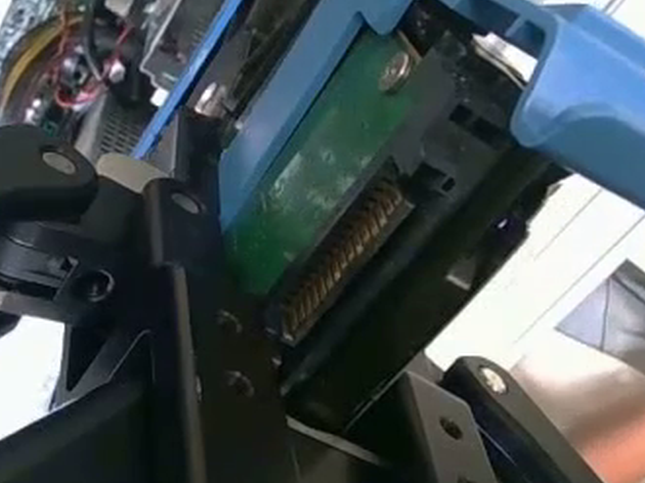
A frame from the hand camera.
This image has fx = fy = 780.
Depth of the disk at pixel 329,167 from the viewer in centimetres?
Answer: 11 centimeters
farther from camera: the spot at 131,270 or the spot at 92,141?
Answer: the spot at 92,141
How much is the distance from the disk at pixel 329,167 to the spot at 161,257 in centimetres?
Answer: 3 centimeters
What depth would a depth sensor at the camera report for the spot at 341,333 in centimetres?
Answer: 10 centimeters
